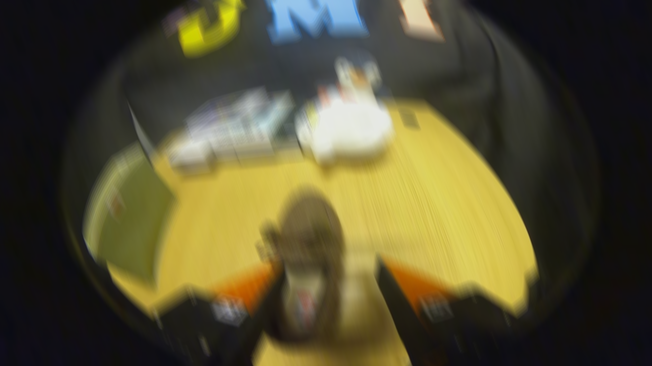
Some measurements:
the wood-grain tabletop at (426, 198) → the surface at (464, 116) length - 56.9 centimetres
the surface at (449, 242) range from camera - 21.9 centimetres
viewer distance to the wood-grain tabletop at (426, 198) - 27.8 centimetres
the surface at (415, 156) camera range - 35.1 centimetres
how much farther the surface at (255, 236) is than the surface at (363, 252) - 3.8 centimetres
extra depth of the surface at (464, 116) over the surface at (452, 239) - 30.7 centimetres
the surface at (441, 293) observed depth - 7.3 centimetres
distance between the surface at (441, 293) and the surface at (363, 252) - 16.3 centimetres
